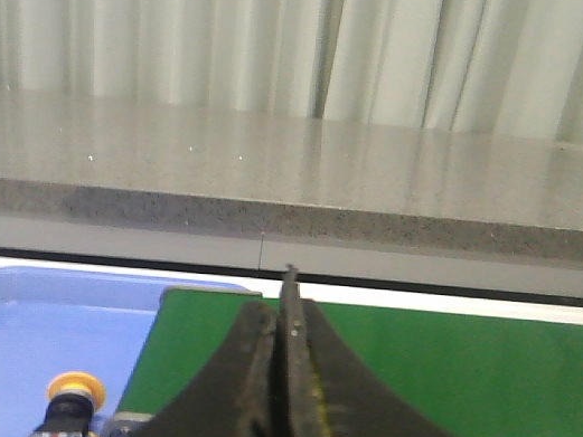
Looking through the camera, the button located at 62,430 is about 336 mm away.
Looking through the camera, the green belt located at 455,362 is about 389 mm away.
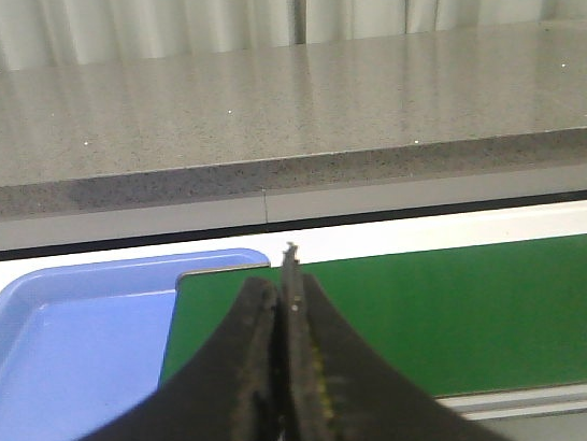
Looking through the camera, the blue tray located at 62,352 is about 472 mm away.
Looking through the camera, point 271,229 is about 641 mm away.
